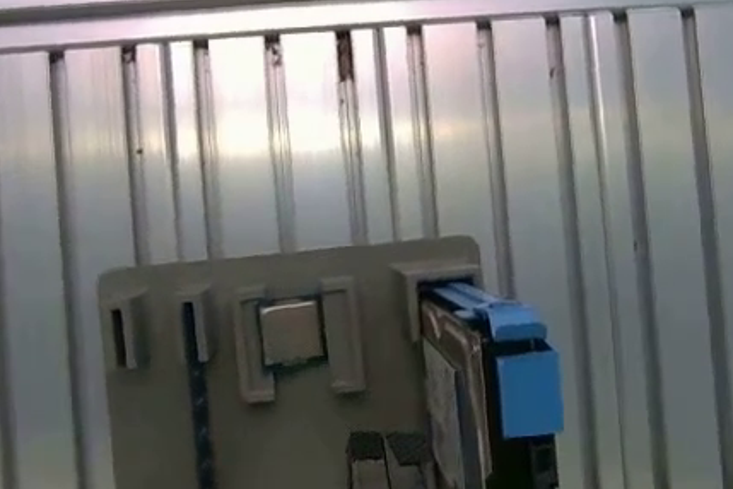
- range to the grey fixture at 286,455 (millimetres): 362
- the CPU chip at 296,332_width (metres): 0.032
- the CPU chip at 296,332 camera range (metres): 0.356
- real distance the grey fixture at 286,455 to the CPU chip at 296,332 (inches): 2.7
